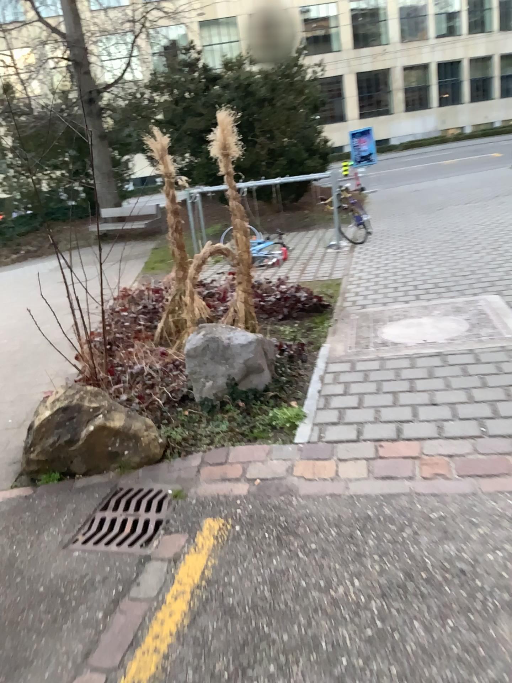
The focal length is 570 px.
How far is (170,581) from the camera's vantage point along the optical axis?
215 centimetres

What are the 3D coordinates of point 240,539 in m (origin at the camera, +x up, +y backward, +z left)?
(-0.84, -2.33, 0.06)

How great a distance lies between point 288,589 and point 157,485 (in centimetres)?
102

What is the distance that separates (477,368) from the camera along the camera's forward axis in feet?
11.4

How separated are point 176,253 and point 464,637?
10.3 feet

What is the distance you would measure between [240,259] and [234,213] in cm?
34

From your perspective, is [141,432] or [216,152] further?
[216,152]

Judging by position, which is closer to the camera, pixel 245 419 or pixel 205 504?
pixel 205 504

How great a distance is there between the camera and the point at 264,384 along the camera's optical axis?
3.55 metres

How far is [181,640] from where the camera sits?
73.5 inches

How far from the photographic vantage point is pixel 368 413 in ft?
10.3

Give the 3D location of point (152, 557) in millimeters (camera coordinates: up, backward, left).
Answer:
(-908, -2311, 417)

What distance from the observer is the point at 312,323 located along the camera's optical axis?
488 centimetres

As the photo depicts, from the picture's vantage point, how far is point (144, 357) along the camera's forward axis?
13.5ft

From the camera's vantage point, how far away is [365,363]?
3.84m

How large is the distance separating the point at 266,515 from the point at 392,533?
0.54 metres

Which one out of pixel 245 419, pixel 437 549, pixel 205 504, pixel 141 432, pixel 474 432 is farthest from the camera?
pixel 245 419

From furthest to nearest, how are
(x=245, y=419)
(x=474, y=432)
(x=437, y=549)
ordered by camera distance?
(x=245, y=419)
(x=474, y=432)
(x=437, y=549)

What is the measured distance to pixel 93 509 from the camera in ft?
8.81

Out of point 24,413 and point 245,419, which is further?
point 24,413

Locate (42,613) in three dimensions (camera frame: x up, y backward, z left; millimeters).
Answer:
(-1023, -2082, 776)

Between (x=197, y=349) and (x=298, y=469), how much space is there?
1.07 metres

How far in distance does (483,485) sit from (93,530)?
1.71 metres
